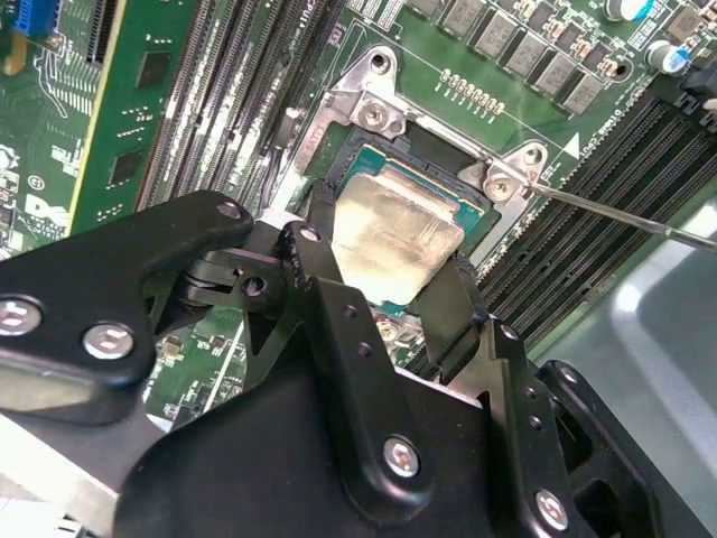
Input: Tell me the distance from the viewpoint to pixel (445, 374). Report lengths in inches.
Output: ~4.9 inches
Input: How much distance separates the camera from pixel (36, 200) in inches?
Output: ~5.9 inches
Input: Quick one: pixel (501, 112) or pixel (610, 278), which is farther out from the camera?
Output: pixel (610, 278)
